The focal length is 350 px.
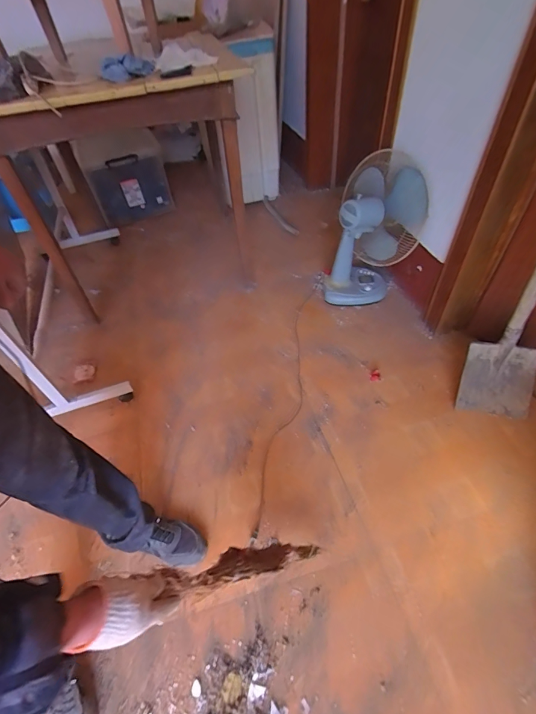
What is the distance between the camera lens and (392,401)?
3.990 ft

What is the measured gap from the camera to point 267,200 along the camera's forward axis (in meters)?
2.143

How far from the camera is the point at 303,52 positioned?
1679 millimetres

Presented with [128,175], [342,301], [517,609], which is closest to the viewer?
[517,609]

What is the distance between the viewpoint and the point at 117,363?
1.375 metres

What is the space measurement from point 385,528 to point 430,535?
117 mm

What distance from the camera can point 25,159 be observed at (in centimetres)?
177.0

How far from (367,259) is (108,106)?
41.85 inches

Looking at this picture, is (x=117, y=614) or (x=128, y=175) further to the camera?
(x=128, y=175)

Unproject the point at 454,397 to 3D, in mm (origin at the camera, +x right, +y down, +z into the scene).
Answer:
(632, 138, 1193)

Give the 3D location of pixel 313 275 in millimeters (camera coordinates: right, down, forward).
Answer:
(218, -392, 1691)

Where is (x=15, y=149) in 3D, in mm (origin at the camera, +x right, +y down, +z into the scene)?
(-737, -607, 1027)

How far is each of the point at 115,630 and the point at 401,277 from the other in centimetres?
148.0

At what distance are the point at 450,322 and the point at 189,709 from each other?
1.433 m

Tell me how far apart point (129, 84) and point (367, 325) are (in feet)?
3.681

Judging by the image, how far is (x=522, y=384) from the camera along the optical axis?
1.131 metres

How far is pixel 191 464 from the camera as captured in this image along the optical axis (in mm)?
1116

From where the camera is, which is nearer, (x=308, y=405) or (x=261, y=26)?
(x=308, y=405)

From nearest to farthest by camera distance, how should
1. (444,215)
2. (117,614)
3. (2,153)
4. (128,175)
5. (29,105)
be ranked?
(117,614), (29,105), (2,153), (444,215), (128,175)

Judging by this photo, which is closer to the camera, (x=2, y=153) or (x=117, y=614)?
(x=117, y=614)

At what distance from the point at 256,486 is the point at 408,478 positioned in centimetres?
44.8

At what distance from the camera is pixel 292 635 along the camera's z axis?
0.816 meters

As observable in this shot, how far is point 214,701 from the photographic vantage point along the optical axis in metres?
0.747
